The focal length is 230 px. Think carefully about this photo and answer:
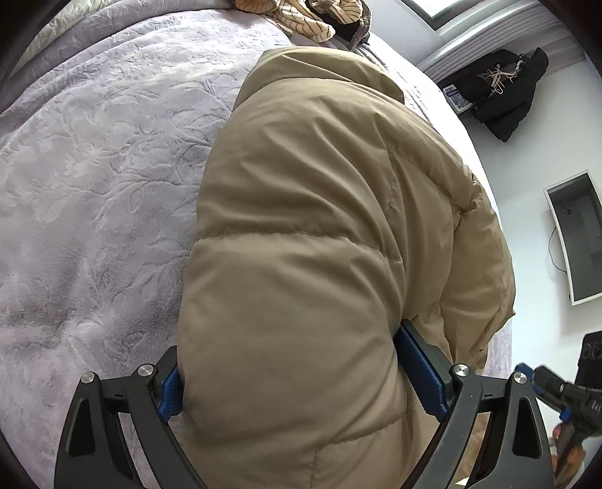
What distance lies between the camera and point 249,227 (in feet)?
0.265

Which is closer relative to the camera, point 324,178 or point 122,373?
point 324,178

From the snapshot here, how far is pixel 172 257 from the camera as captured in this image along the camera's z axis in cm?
15.7

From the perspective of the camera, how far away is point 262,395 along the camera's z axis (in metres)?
0.064

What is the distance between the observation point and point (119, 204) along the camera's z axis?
137mm

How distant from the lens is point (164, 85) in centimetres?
16.8

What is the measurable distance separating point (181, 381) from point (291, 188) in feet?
0.292

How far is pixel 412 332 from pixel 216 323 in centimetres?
8.9

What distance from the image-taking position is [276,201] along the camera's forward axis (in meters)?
0.080

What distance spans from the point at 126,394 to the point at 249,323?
5.6cm

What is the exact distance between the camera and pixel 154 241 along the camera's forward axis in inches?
5.93

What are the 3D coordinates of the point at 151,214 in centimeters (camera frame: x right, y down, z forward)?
(-11.7, -3.2, 15.1)

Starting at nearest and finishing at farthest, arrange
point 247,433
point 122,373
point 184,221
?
point 247,433 → point 122,373 → point 184,221

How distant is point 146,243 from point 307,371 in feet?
0.493

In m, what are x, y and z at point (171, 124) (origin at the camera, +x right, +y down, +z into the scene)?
(-0.120, -0.120, 0.163)

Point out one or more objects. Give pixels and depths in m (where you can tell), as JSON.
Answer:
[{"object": "black garment", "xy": [500, 90]}, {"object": "lilac bedspread", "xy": [94, 169]}, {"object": "puffy tan jacket", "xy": [320, 233], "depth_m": 0.081}, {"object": "white-framed screen", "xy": [576, 237]}]

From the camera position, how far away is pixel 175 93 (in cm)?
17.0

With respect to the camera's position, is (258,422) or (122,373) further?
(122,373)
